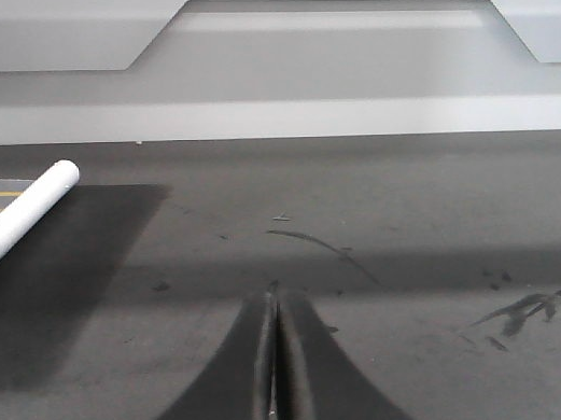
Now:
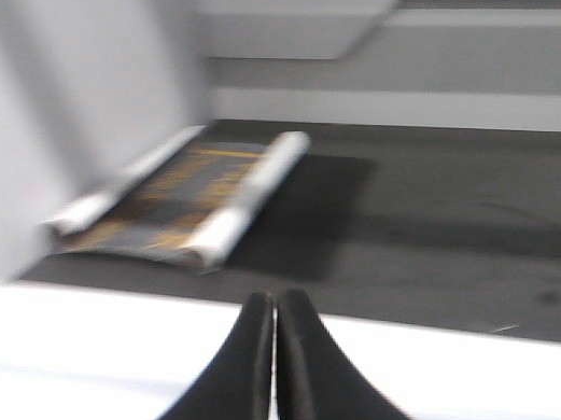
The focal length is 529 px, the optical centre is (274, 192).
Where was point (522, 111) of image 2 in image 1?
[326, 117]
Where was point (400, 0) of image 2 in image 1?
[184, 2]
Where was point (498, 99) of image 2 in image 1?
[301, 106]
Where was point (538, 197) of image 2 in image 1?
[331, 217]
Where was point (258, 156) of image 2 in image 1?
[18, 196]
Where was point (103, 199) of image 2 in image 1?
out of view
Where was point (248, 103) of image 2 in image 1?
[25, 125]
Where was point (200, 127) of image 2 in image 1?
out of view
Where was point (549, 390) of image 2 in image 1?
out of view
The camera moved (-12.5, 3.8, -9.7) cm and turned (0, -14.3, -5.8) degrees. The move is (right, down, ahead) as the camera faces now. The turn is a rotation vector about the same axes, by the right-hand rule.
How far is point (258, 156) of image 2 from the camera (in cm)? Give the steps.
In image 1: (18, 196)
Lens distortion: small
Corrected for the turn = (18, 196) rotated by (0, 14.3, 5.8) degrees = (167, 178)
Shift in x = 167 - 258 = -91 px
Pixels from centre = 167 - 274 = -107 px
Depth = (focal length * move right - pixels from centre * move ahead) / shift = (529 * (-12.5) - (-107) * (-9.7)) / (-91) = (-6612.5 - 1037.9) / (-91) = -7650.4 / (-91) = 84.1 cm
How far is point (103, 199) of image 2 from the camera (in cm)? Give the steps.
In image 1: out of view, so can't triangulate
Depth by eye ≈ 61.3 cm
